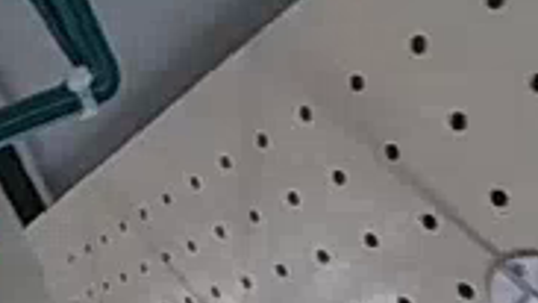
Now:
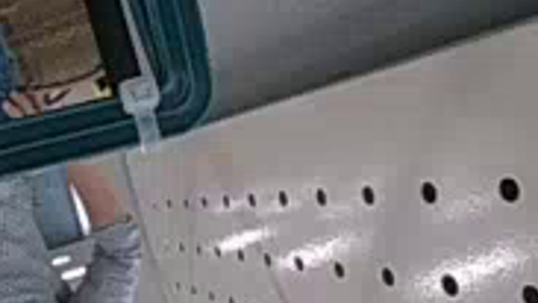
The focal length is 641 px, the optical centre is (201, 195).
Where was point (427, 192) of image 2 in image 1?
[261, 140]
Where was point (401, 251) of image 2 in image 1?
[257, 191]
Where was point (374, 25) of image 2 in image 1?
[202, 57]
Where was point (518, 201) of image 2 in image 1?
[312, 119]
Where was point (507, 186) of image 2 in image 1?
[303, 113]
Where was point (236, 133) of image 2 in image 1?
[120, 165]
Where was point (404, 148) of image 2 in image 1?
[239, 117]
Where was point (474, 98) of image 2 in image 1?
[270, 66]
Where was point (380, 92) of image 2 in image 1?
[215, 87]
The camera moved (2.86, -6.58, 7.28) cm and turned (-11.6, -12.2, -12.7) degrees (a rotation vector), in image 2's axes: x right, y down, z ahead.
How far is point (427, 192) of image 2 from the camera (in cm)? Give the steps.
In image 1: (261, 140)
Lens distortion: small
Without the rotation = (261, 140) rotated by (11.6, 12.2, 12.7) degrees = (435, 32)
Shift in y = 32 - 192 = -160 px
Pixels from centre = 32 - 195 = -163 px
Depth = (focal length · move down - pixels from centre · move ahead) / shift = (641 · (-6.58) - (-163) · 7.28) / (-160) = (-4217.78 - (-1186.64)) / (-160) = -3031.14 / (-160) = 18.9 cm
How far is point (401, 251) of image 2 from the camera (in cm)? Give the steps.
In image 1: (257, 191)
Lens distortion: small
Without the rotation = (257, 191) rotated by (11.6, 12.2, 12.7) degrees = (416, 86)
Shift in y = 86 - 251 = -165 px
Pixels from centre = 86 - 195 = -109 px
Depth = (focal length · move down - pixels from centre · move ahead) / shift = (641 · (-6.58) - (-109) · 7.28) / (-165) = (-4217.78 - (-793.52)) / (-165) = -3424.26 / (-165) = 20.8 cm
